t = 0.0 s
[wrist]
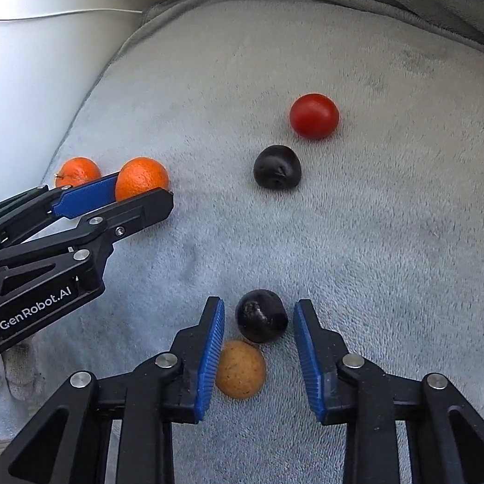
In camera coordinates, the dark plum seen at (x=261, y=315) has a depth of 11.6 cm.
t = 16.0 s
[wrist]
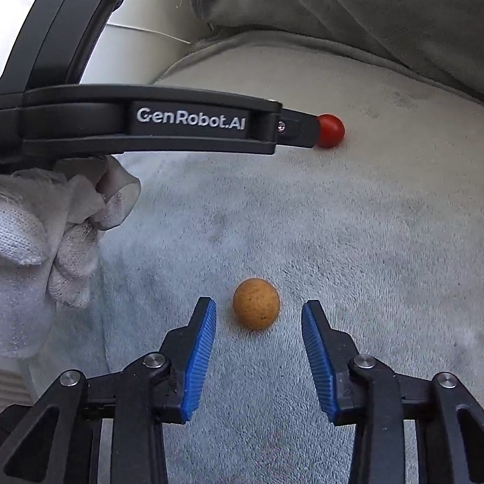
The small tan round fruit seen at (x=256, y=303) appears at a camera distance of 14.2 cm.
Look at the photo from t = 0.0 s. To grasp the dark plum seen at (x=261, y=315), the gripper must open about 2.2 cm.
